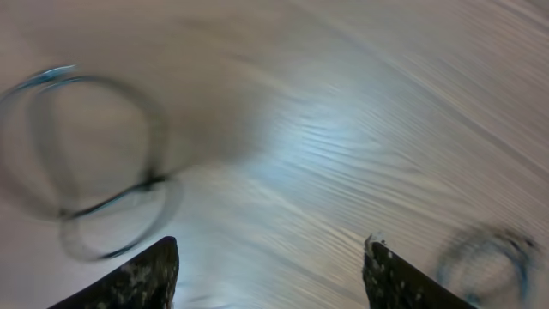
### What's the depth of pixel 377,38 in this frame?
0.346 metres

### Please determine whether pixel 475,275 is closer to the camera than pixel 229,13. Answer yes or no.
no

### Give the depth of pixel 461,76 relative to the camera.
0.367 metres

